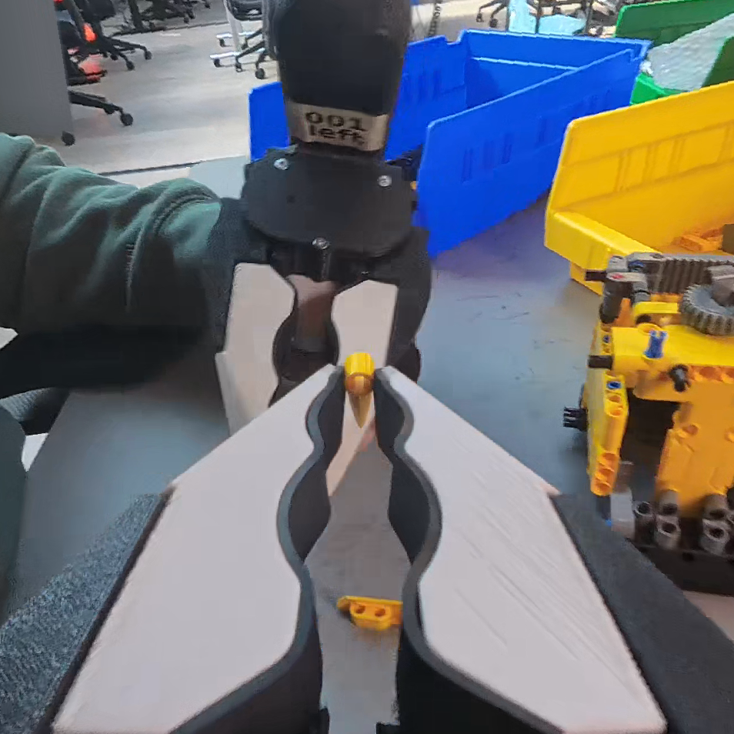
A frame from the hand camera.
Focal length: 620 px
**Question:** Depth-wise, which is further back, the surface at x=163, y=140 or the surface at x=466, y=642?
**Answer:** surface at x=163, y=140

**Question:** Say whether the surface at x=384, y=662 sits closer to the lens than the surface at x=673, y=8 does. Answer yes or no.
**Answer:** Yes.

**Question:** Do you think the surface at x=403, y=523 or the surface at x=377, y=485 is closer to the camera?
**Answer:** surface at x=403, y=523

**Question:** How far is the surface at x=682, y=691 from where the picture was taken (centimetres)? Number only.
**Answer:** 6.3

